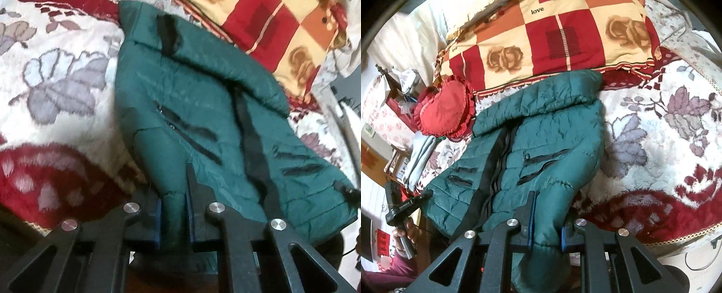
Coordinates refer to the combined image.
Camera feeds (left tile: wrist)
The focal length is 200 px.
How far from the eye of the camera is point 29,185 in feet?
0.53

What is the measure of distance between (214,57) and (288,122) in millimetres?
299

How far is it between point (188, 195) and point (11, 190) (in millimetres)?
187

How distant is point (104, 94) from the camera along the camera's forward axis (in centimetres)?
24.1

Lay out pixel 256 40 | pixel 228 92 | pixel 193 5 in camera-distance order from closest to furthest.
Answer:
1. pixel 228 92
2. pixel 193 5
3. pixel 256 40

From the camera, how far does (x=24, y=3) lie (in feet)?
0.78

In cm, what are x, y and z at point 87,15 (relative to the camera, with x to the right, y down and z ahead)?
(-19.4, -27.2, 32.3)

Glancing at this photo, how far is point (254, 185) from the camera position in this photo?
0.28m

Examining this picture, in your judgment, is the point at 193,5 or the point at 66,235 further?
the point at 193,5

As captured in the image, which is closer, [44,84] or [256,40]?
[44,84]

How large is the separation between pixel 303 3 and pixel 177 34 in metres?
0.63

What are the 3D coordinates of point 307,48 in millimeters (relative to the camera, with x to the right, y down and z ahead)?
(531, -382, 631)

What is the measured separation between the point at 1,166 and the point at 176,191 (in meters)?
0.19

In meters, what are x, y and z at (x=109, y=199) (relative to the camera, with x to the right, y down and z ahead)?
(-0.076, 0.059, 0.204)

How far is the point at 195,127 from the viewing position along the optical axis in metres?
0.27

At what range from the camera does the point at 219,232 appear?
2.94 inches

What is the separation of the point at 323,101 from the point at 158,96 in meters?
0.86

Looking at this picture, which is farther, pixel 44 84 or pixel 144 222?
pixel 44 84

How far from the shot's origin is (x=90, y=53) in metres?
0.26

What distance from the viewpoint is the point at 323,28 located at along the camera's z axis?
581 mm

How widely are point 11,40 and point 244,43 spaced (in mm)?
623

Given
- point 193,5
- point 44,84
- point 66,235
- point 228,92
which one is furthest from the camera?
point 193,5

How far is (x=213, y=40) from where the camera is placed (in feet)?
1.18
